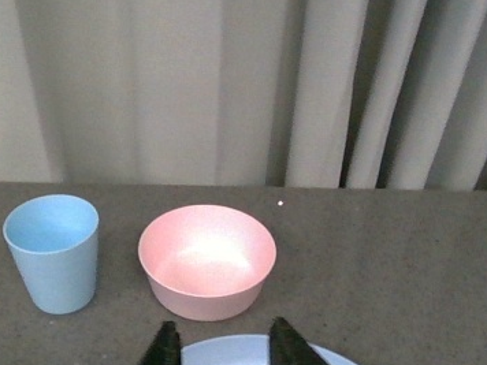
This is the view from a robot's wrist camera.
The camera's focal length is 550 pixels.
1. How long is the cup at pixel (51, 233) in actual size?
I'd guess 10 centimetres.
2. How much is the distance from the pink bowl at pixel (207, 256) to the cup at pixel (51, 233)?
Close to 15 centimetres.
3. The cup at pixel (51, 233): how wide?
Best guess: 6 centimetres.
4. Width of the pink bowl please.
11 centimetres
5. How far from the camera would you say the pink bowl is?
Around 52 centimetres.
